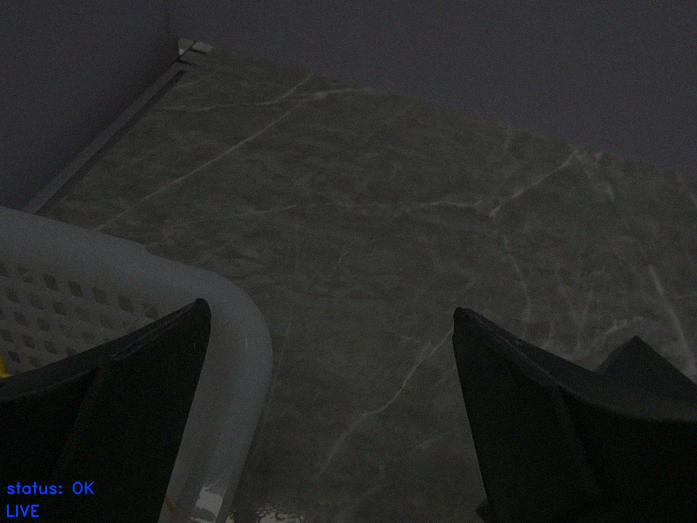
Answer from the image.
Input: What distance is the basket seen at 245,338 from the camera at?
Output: approximately 144mm
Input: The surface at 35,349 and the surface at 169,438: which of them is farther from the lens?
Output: the surface at 35,349
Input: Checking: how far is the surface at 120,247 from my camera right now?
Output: approximately 160mm
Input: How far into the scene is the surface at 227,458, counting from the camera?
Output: approximately 122mm
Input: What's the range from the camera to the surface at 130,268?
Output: approximately 156mm
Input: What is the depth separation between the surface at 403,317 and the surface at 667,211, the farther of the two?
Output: approximately 127mm
